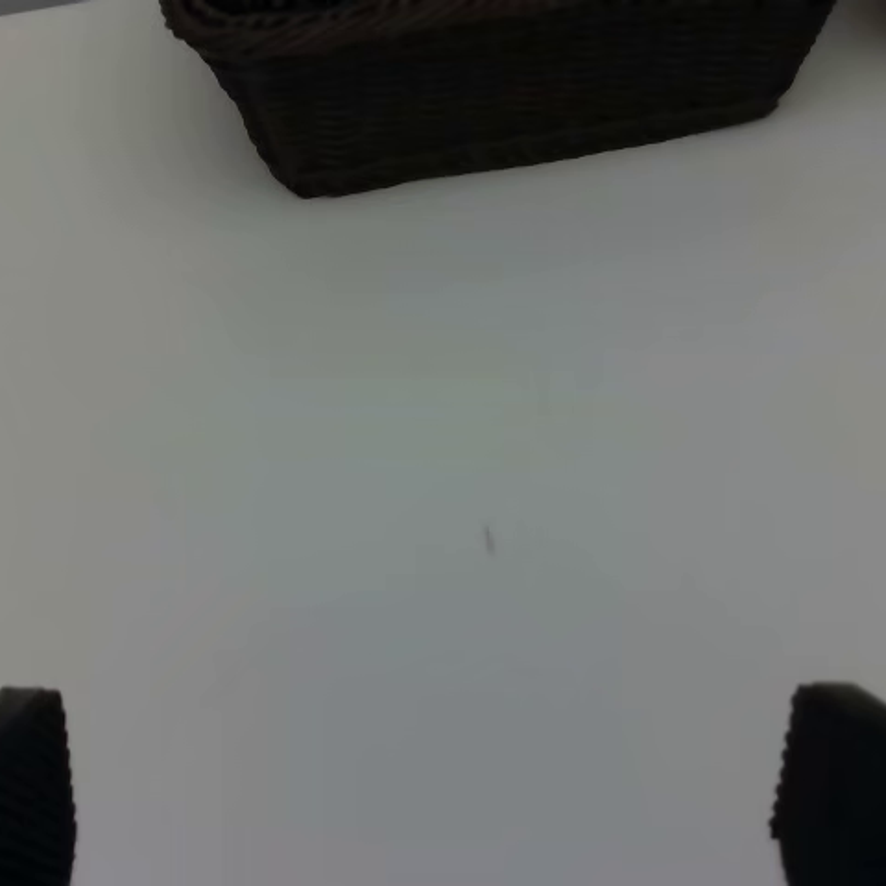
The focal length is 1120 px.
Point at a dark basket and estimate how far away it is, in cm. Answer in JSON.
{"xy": [515, 95], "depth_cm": 47.2}
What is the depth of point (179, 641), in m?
0.38
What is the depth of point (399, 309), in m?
0.47
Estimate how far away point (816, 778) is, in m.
0.11
